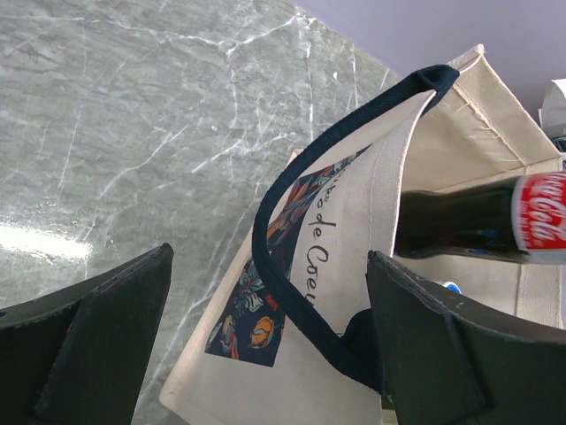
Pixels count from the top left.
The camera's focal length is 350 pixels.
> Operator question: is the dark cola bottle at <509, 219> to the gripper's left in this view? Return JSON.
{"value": false}
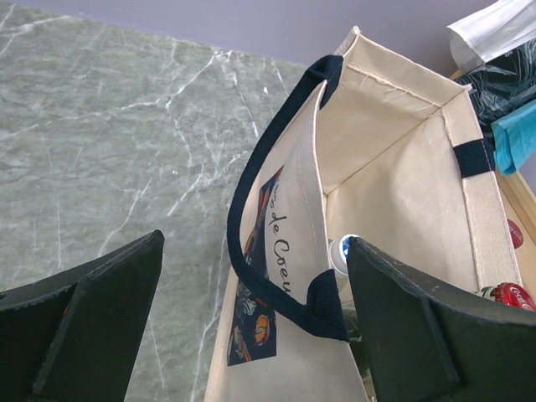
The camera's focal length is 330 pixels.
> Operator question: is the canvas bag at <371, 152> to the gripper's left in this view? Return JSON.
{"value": false}
